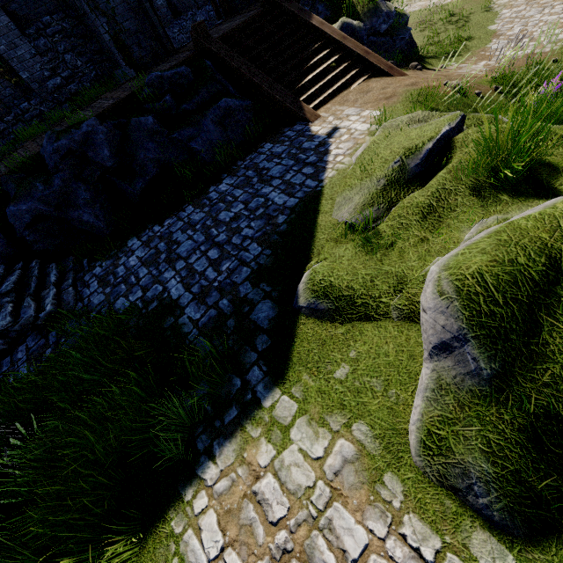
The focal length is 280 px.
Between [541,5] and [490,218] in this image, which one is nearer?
[490,218]

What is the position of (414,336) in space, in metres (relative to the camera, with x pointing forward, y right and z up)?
(3.14, 1.49, -0.61)

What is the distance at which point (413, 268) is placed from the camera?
3539 mm

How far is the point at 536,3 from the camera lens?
11805mm

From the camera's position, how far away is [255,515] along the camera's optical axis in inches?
104

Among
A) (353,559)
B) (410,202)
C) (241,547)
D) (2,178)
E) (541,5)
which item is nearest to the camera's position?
(353,559)

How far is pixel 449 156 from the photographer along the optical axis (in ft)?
13.6

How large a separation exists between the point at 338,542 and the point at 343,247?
132 inches

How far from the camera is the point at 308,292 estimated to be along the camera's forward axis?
387cm

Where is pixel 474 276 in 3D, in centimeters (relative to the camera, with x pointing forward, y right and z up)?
(229, 157, 4)

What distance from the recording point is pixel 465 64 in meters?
10.6

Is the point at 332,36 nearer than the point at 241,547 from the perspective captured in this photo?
No

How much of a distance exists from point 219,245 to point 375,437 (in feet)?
13.9

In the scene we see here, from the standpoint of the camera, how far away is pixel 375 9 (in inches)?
372

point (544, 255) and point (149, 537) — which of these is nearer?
point (544, 255)

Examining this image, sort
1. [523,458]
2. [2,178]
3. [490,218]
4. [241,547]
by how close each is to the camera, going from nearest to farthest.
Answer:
[523,458] < [241,547] < [490,218] < [2,178]

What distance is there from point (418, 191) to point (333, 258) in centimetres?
164

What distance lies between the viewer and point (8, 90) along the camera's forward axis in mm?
10195

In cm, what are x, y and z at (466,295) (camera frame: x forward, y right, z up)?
(229, 150, -11)

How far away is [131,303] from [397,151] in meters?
5.31

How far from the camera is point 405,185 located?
4367 mm

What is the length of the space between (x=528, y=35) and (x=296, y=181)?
475 inches

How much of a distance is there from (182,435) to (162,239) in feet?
14.7
